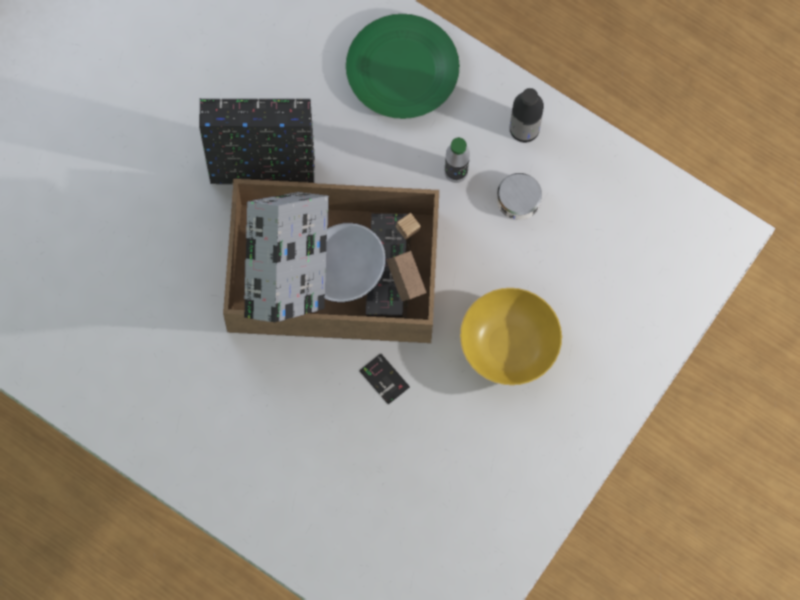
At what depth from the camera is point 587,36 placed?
17.797ft

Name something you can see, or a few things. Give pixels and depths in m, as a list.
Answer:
- bottle [457,160]: 4.214 m

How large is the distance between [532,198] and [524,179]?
4.1 cm

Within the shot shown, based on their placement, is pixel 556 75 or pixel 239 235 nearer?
pixel 239 235

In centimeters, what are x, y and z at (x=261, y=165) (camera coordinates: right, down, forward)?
(-25.7, -24.9, 421.6)

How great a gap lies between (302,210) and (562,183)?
0.57 m

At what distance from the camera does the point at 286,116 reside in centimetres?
403.9

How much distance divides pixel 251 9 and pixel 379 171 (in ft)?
1.37

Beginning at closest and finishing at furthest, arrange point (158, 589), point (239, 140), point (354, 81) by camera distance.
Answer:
point (239, 140) < point (354, 81) < point (158, 589)

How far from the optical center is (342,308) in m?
4.24

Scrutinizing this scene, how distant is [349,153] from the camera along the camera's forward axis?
4.33m

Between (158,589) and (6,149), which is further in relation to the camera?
(158,589)

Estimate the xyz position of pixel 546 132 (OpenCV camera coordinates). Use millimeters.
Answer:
(280, -320, 4350)

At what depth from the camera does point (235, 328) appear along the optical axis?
165.15 inches

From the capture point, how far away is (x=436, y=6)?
5444 mm

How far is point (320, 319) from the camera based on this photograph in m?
4.11

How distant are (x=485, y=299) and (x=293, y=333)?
0.36 m

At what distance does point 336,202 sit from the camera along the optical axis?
4255 millimetres
